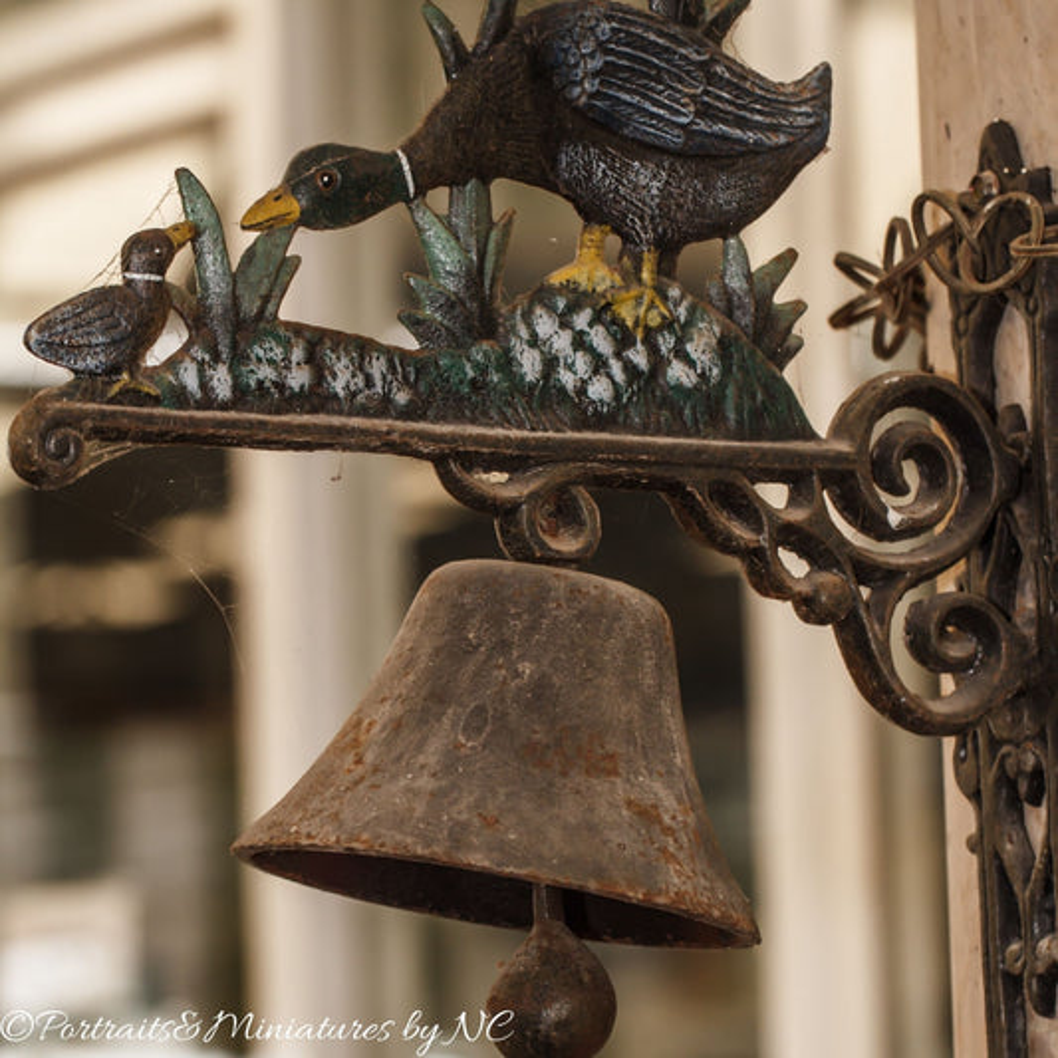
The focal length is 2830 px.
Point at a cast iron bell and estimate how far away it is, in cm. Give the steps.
Location: (517, 771)
Edge pixels: (330, 747), (699, 794)
Span in the image = sqrt((699 - 330)^2 + (794 - 747)^2) = 372 px
Real span: about 8.0 cm
Distance = focal length * real span / span in the image = 2830 * 8.0 / 372 = 60.9 cm
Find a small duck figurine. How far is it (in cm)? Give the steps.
Location: (116, 314)
Edge pixels: (68, 366), (193, 225)
Span in the image = sqrt((193 - 68)^2 + (366 - 225)^2) = 188 px
Real span: about 3.9 cm
Distance = focal length * real span / span in the image = 2830 * 3.9 / 188 = 58.7 cm
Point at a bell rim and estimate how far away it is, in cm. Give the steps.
Location: (501, 878)
Edge pixels: (231, 850), (759, 933)
Span in the image = sqrt((759 - 231)^2 + (933 - 850)^2) = 534 px
Real span: about 12.0 cm
Distance = focal length * real span / span in the image = 2830 * 12.0 / 534 = 63.6 cm
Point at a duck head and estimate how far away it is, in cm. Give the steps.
Location: (332, 189)
Edge pixels: (243, 217), (407, 169)
Span in the image = sqrt((407 - 243)^2 + (217 - 169)^2) = 171 px
Real span: about 3.7 cm
Distance = focal length * real span / span in the image = 2830 * 3.7 / 171 = 61.2 cm
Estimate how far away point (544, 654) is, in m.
0.61
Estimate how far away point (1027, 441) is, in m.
0.68
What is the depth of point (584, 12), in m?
0.64
